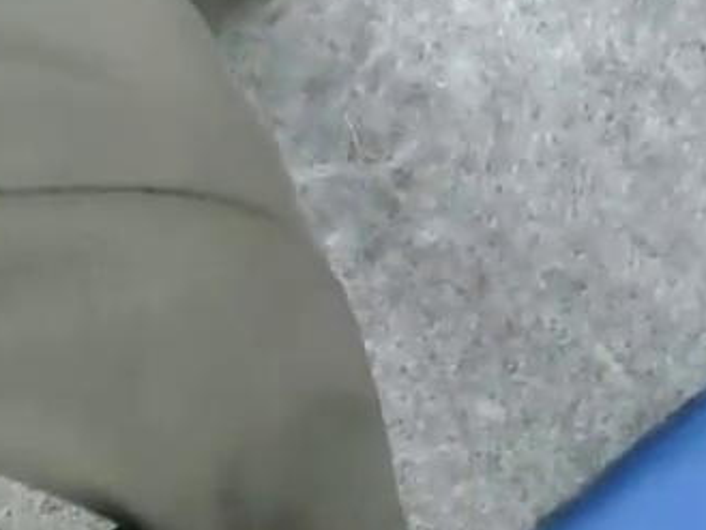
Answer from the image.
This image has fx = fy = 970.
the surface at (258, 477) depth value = 12.6 centimetres.
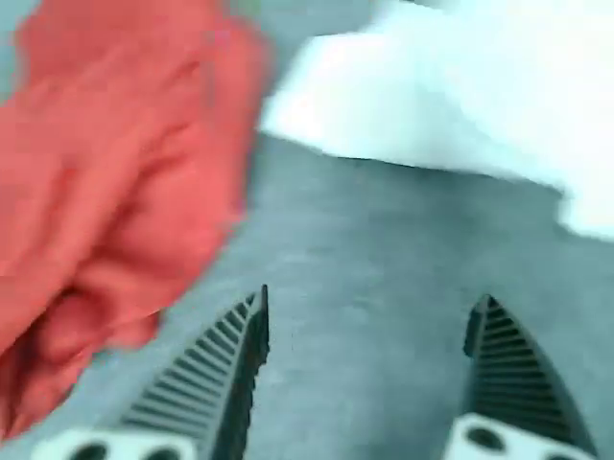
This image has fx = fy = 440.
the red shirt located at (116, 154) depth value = 24.7 centimetres.
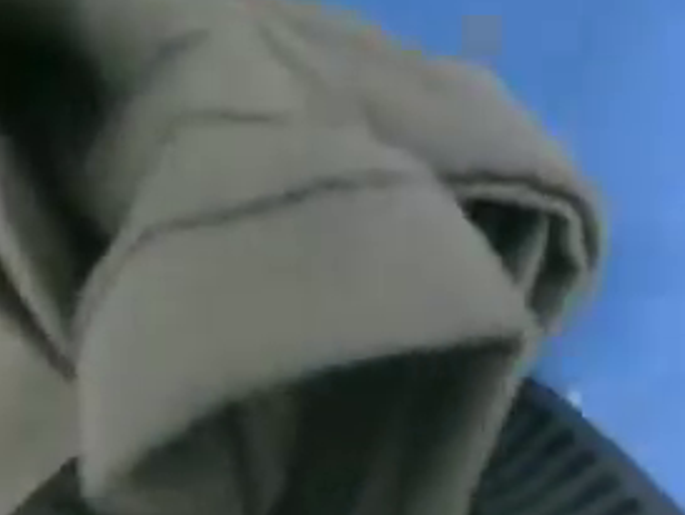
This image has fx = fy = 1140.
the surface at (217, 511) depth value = 10.4 centimetres.
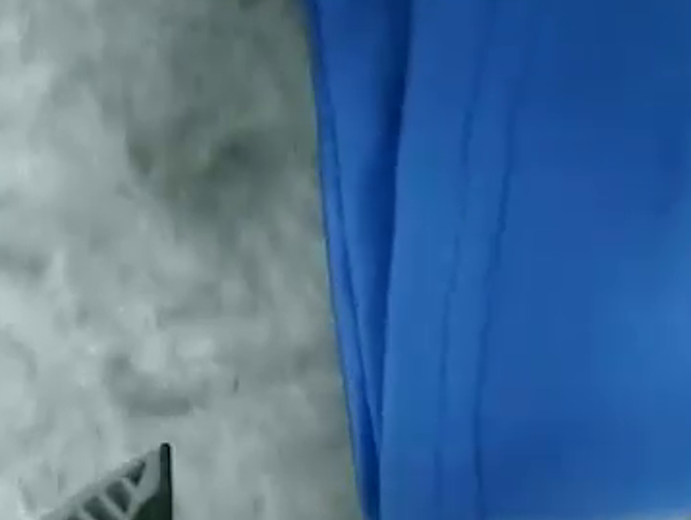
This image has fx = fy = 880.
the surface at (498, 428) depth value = 16.7 centimetres.
